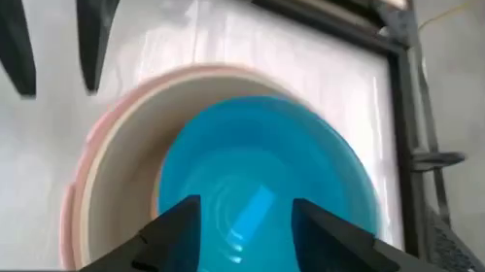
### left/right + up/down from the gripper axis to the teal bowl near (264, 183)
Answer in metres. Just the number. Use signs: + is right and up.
(+0.023, -0.039)

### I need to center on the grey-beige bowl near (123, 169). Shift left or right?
left

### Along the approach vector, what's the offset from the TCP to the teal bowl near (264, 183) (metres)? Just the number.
0.102

